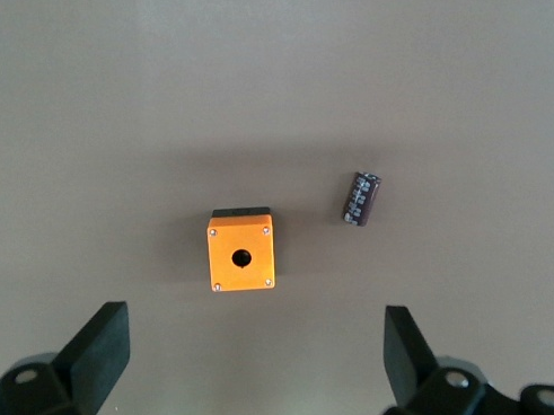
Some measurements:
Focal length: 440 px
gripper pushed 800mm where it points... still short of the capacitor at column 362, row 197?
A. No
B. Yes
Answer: A
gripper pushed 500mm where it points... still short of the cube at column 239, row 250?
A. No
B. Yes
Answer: A
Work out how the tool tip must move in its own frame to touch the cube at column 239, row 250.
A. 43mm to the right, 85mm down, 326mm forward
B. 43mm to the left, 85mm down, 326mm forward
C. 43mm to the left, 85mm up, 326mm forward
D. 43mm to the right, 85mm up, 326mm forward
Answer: B
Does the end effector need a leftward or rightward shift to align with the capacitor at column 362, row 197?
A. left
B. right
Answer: B
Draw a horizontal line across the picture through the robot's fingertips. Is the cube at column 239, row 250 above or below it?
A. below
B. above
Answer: B
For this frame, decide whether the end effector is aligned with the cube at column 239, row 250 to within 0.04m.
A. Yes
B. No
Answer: B
